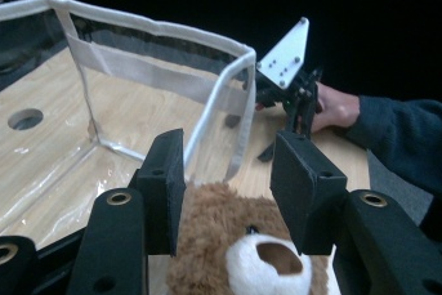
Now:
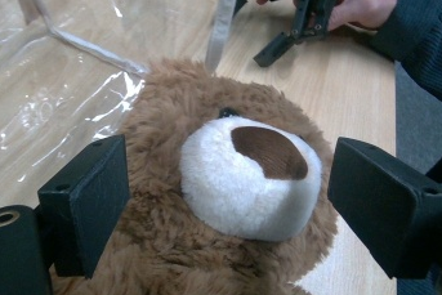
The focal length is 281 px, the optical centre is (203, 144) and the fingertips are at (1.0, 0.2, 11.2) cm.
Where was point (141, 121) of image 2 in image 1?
[196, 235]
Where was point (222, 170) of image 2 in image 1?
[253, 271]
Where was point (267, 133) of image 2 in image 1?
[277, 247]
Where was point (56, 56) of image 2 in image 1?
[105, 162]
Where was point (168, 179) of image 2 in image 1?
[219, 276]
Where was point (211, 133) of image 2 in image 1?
[244, 247]
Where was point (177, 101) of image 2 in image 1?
[217, 219]
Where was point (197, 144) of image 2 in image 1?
[237, 255]
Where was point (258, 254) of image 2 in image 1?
out of view
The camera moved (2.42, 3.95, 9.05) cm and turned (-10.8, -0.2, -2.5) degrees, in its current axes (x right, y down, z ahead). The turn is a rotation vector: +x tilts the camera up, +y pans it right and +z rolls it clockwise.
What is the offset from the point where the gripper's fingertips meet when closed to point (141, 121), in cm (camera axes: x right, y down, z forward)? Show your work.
In image 1: (196, 235)
Lens distortion: small
With the camera's turn undone = (196, 235) rotated by (10.8, 0.2, 2.5) degrees = (195, 179)
Disparity in y = 179 - 121 = 58 px
Pixels from centre = 179 - 144 = 35 px
Depth = (focal length * move down - pixels from centre * move ahead) / disparity = (281 * 3.95 - 35 * 9.05) / 58 = (1109.95 - 316.75) / 58 = 793.2 / 58 = 13.7 cm
Right of the camera = (x - centre x) * depth / focal length = (141 - 203) * 13.7 / 281 = -3.0 cm
Down from the camera = (y - centre y) * depth / focal length = (121 - 144) * 13.7 / 281 = -1.1 cm
Offset = (right, down, depth) - fingertips = (-3.0, -1.1, 13.7) - (1.0, 0.2, 11.2) = (-4.0, -1.3, 2.5) cm
Between the fingers? no
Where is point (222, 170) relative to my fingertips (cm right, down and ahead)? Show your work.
In image 1: (253, 271)
Lens distortion: small
With the camera's turn undone = (253, 271) rotated by (10.8, 0.2, 2.5) degrees = (247, 214)
Disparity in y = 214 - 170 = 44 px
Pixels from centre = 214 - 144 = 70 px
Depth = (focal length * move down - pixels from centre * move ahead) / disparity = (281 * 3.95 - 70 * 9.05) / 44 = (1109.95 - 633.5) / 44 = 476.45 / 44 = 10.8 cm
Right of the camera = (x - centre x) * depth / focal length = (222 - 203) * 10.8 / 281 = 0.7 cm
Down from the camera = (y - centre y) * depth / focal length = (170 - 144) * 10.8 / 281 = 1.0 cm
Offset = (right, down, depth) - fingertips = (0.7, 1.0, 10.8) - (1.0, 0.2, 11.2) = (-0.3, 0.8, -0.4) cm
Between the fingers? yes
